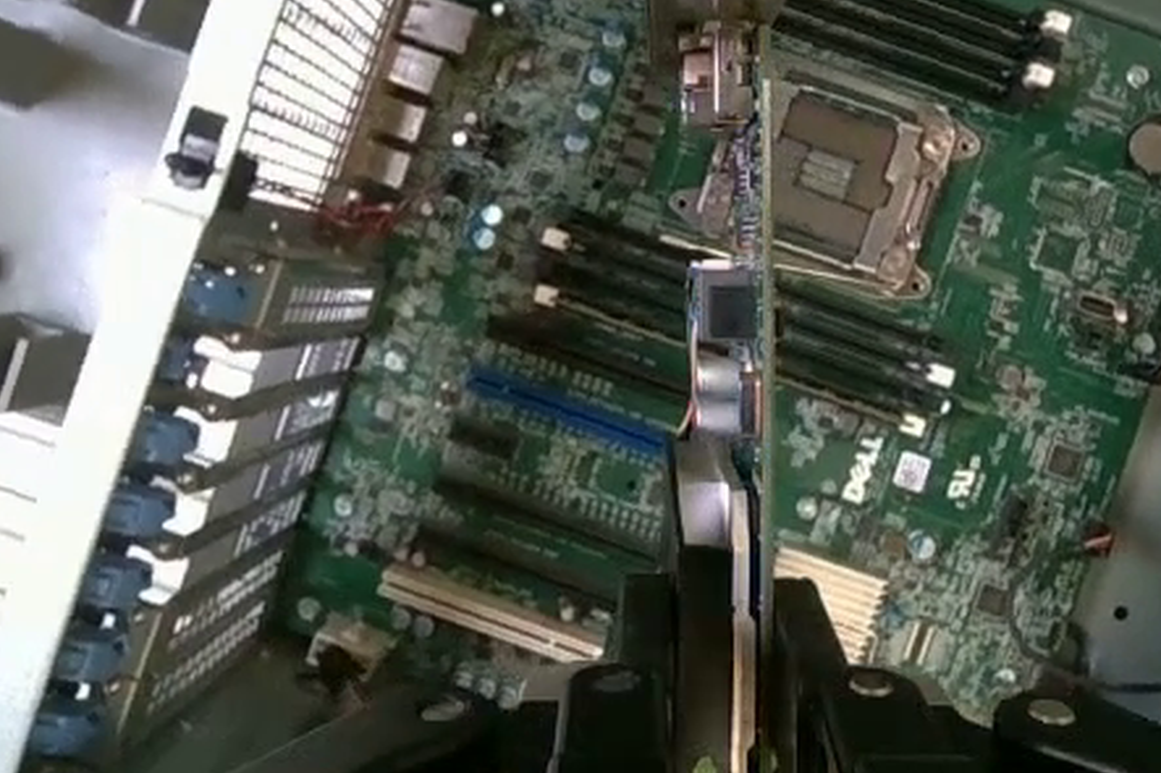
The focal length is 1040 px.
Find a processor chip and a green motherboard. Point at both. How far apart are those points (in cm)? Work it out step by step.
Processor chip: at (863, 174), depth ≈ 38.5 cm
Green motherboard: at (483, 509), depth ≈ 38.7 cm
Offset in the image plane ≈ 18.9 cm
Depth offset = 38.7 − 38.5 = 0.2 cm
Total distance = √(offset in the image plane² + depth offset²) = √(18.9² + 0.2²) = 18.9 cm
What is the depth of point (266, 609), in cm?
38.2
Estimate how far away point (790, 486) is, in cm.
38.8
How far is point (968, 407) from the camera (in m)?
0.388
